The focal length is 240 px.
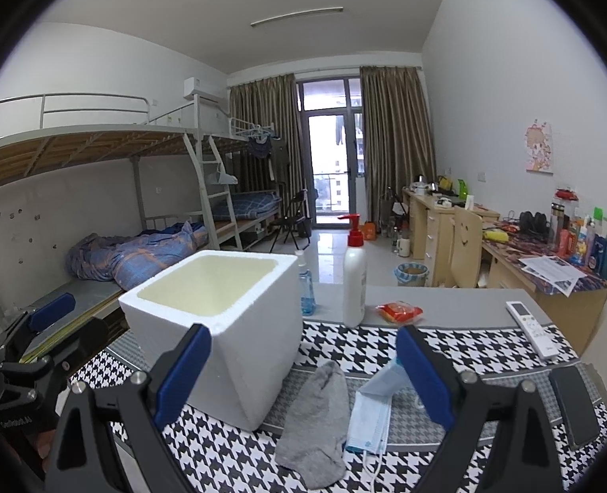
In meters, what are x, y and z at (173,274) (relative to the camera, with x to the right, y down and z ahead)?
(-0.181, 0.037, 0.303)

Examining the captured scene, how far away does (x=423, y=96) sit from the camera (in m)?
2.945

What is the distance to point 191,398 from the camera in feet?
0.773

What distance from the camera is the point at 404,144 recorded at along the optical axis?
3.265 metres

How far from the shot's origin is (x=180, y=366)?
0.246 ft

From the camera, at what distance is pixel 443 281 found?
66.97 inches

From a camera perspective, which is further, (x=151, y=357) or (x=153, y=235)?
(x=153, y=235)

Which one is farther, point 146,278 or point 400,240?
point 400,240

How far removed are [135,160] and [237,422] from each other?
2.837m

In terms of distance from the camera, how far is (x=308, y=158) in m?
3.858

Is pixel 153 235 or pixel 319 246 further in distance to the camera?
pixel 319 246

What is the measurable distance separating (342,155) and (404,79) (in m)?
1.719

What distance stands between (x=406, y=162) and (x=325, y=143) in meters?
1.355

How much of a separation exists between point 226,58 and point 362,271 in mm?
4297

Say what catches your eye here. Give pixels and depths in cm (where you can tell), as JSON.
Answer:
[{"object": "houndstooth-covered table", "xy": [481, 346], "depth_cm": 30.7}, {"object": "small blue-liquid bottle", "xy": [306, 286]}, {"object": "red snack packet", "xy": [400, 310], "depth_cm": 41.2}, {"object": "white remote", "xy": [533, 334]}, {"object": "dark phone", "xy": [576, 405]}, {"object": "grey sock", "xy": [318, 421], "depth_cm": 23.4}]

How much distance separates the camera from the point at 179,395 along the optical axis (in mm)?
69

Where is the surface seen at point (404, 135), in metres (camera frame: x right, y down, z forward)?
(1.532, -1.713, 3.232)

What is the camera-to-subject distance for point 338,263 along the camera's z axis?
2.672 meters
